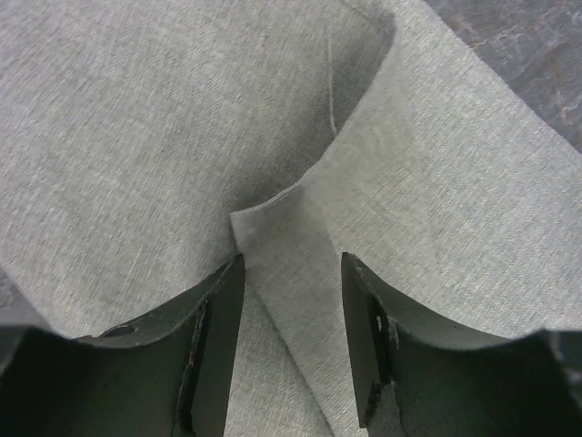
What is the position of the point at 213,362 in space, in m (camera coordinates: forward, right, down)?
(0.095, -0.022, 0.038)

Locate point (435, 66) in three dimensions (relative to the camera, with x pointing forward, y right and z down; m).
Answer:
(0.176, 0.069, -0.076)

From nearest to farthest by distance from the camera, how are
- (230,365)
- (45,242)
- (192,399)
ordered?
(192,399) < (230,365) < (45,242)

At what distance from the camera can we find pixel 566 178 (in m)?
0.189

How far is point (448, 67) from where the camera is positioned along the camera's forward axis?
0.177 m

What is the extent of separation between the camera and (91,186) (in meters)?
0.154

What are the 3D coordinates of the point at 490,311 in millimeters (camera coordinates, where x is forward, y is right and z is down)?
(185, 102, 48)

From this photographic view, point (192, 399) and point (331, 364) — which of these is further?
point (331, 364)

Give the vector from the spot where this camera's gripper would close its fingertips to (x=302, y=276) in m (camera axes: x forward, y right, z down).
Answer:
(0.018, 0.005, 0.008)

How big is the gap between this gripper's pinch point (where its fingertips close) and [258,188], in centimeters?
4.0

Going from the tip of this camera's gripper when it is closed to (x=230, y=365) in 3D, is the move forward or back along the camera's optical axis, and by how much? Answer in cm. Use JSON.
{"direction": "back", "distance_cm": 3.0}

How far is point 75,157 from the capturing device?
15.3 cm

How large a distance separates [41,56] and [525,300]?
0.259 meters

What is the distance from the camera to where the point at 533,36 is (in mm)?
185

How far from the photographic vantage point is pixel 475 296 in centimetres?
18.3

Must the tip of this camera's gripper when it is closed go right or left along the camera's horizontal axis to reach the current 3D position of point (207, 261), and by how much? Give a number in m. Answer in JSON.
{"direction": "left", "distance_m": 0.038}

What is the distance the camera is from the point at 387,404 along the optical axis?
3.01 inches

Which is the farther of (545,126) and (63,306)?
(545,126)

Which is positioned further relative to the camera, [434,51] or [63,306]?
[434,51]

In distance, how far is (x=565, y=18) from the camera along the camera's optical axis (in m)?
0.187

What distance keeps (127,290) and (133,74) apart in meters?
0.096

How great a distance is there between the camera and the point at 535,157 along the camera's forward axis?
186 millimetres

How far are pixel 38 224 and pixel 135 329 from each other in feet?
0.360

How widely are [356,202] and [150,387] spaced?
0.130 m

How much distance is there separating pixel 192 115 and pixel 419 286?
0.446 ft

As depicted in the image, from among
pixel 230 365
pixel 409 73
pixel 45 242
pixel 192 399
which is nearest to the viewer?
pixel 192 399

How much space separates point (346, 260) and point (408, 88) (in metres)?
0.095
